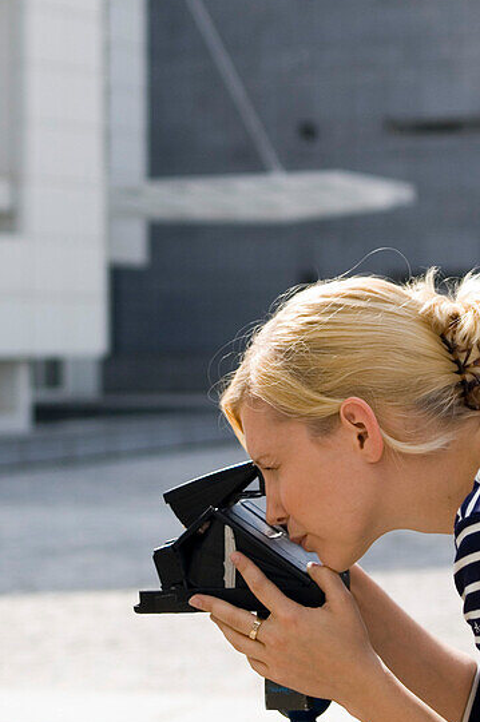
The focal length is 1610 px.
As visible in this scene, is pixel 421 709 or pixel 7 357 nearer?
pixel 421 709

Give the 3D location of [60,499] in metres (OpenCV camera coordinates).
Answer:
(-1.98, 1.52, 17.93)

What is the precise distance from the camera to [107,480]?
20.4 m

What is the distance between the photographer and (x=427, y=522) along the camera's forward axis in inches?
89.1

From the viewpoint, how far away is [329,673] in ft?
6.87

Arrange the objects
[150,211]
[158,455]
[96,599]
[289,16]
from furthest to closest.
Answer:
[289,16] > [150,211] > [158,455] > [96,599]

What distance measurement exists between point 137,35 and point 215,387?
1397 inches

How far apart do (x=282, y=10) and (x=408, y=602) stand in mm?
31140

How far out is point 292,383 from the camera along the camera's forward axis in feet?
6.88

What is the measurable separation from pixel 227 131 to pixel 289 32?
2964 mm

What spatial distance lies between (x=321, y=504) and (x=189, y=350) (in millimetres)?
39620

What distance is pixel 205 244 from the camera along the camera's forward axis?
136 ft

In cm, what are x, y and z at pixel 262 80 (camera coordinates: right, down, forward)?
(57, -712, 4046)

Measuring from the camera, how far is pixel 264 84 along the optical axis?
133 ft

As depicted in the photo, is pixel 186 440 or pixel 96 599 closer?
pixel 96 599

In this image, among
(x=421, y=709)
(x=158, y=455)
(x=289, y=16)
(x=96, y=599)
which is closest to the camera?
(x=421, y=709)

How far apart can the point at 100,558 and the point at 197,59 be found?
29465 millimetres

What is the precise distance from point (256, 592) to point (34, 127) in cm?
2350

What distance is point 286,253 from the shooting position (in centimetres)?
4077

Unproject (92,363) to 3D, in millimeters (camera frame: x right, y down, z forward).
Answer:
(-3622, 40, 39766)

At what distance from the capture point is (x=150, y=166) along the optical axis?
42.1 meters

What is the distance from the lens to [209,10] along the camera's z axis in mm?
40814

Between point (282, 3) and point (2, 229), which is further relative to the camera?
point (282, 3)
